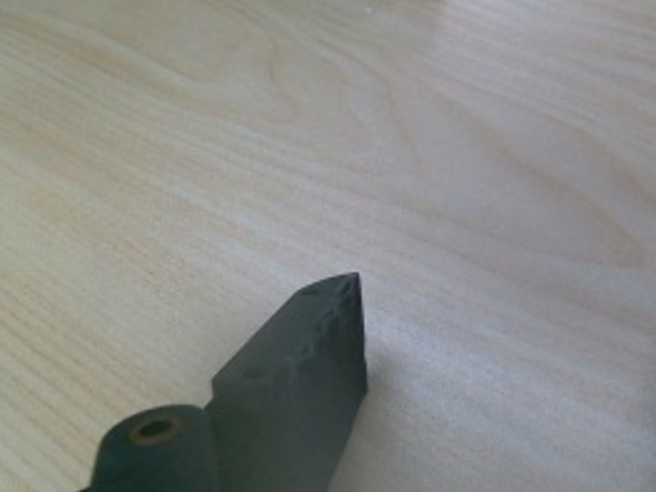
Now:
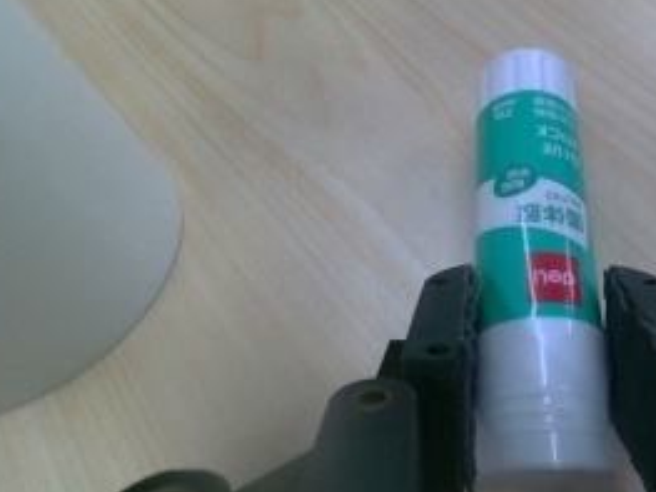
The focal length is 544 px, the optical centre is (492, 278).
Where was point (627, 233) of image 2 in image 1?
[328, 13]
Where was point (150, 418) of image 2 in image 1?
out of view
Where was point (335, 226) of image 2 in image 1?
[73, 53]
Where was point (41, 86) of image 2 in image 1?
out of view
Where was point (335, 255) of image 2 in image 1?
[76, 73]
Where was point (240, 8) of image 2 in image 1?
out of view
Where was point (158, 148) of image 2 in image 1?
out of view
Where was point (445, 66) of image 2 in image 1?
out of view
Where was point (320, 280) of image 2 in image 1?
[63, 91]
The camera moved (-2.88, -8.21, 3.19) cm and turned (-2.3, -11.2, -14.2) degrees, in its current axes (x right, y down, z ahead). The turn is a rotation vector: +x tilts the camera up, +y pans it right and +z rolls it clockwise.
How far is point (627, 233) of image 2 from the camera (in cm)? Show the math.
Match in image 1: (328, 13)
Lens distortion: small
Without the rotation = (328, 13) rotated by (2.3, 11.2, 14.2) degrees = (507, -26)
Disparity in y = -26 - 233 = -259 px
Pixels from centre = -26 - 278 = -304 px
Depth = (focal length · move down - pixels from centre · move ahead) / disparity = (544 · (-8.21) - (-304) · 3.19) / (-259) = (-4466.24 - (-969.76)) / (-259) = -3496.48 / (-259) = 13.5 cm
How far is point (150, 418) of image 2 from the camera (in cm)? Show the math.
Match in image 1: out of view, so can't triangulate
Estimated depth ≈ 11.8 cm
